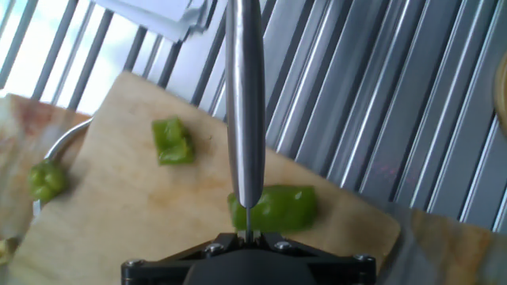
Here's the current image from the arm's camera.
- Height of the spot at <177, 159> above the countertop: 3.9 centimeters
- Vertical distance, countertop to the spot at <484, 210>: 0.0 centimeters
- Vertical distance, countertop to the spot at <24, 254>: 1.7 centimeters
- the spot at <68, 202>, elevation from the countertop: 1.7 centimeters
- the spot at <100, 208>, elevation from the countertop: 1.7 centimeters
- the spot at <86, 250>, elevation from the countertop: 1.7 centimeters
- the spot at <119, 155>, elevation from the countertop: 1.8 centimeters
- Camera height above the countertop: 38.5 centimeters
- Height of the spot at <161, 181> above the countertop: 1.8 centimeters
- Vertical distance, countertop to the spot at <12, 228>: 0.0 centimeters
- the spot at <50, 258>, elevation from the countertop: 1.7 centimeters
